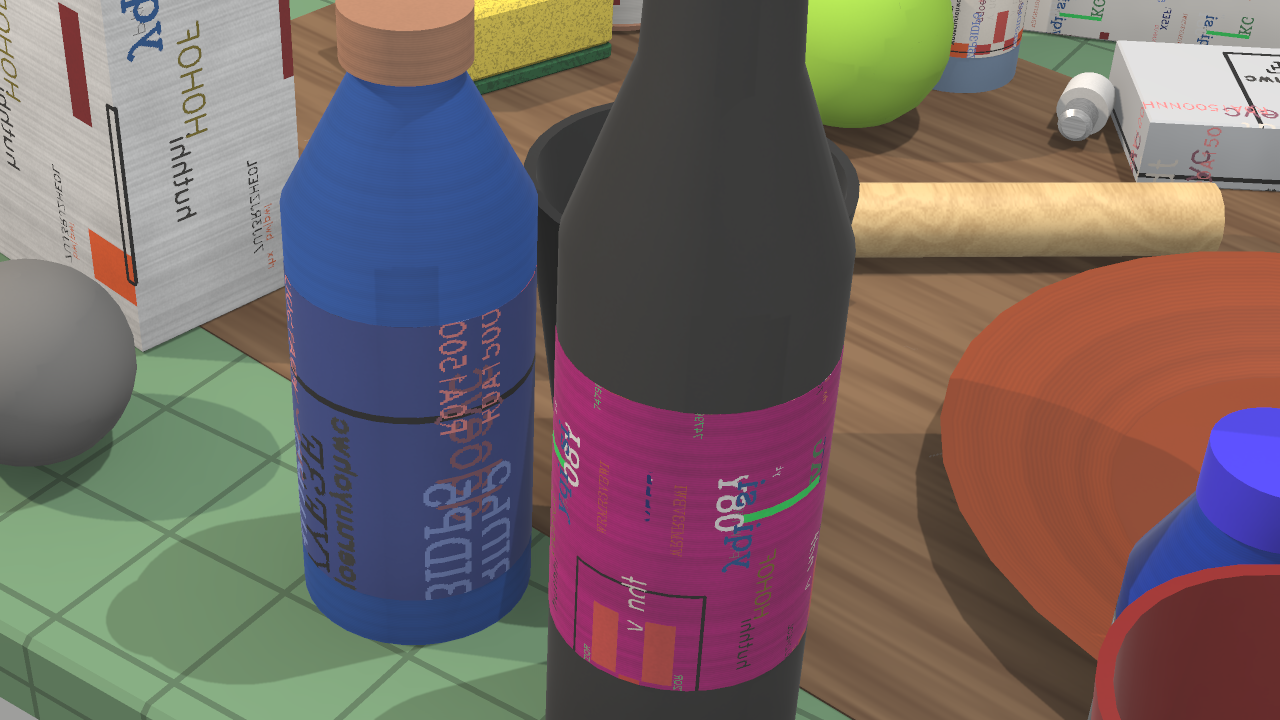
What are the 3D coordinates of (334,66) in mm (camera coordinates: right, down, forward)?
(-117, -113, 748)

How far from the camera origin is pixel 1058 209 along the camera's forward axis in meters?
0.640

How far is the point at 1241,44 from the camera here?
789mm

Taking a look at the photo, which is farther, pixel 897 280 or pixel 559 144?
pixel 897 280

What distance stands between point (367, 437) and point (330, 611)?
0.206 feet

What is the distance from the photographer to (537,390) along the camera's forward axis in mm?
581

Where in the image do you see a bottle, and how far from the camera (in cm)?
[412, 335], 43.6 cm

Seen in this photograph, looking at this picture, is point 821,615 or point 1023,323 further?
point 1023,323

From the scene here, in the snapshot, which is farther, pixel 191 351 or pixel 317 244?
pixel 191 351

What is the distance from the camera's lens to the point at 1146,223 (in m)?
0.642

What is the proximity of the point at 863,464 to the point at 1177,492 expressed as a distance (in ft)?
0.289

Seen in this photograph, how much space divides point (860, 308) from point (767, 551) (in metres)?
0.230

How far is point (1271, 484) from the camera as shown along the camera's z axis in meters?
0.368

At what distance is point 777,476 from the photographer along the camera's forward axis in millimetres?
397

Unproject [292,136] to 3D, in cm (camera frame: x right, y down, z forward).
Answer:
(-10.6, -6.8, 59.4)

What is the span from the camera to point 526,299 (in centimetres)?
45.3

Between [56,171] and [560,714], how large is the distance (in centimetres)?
24.3

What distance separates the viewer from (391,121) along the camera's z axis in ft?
1.383
